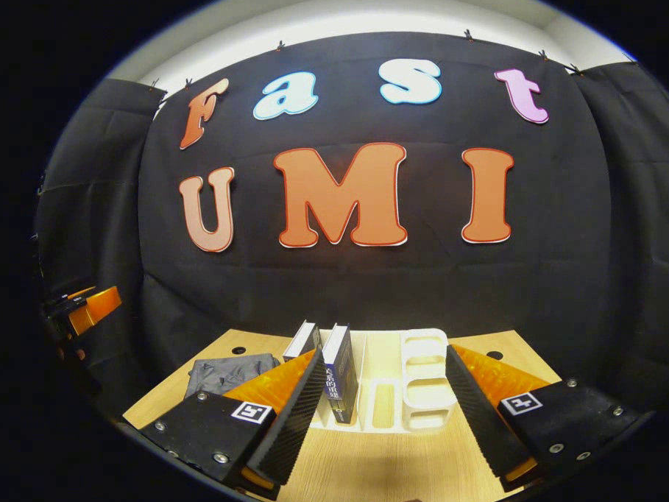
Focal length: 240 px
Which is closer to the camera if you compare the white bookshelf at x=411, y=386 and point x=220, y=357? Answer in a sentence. The white bookshelf at x=411, y=386 is closer to the camera.
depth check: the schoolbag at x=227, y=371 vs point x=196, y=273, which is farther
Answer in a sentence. Point x=196, y=273 is further away.
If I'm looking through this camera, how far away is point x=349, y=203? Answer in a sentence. The depth is 60.7 cm.
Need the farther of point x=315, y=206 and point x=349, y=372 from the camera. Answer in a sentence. That would be point x=315, y=206.
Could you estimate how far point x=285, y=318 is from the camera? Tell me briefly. 79.5 cm.
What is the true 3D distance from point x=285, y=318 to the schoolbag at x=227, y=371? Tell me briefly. Just about 30.4 cm.
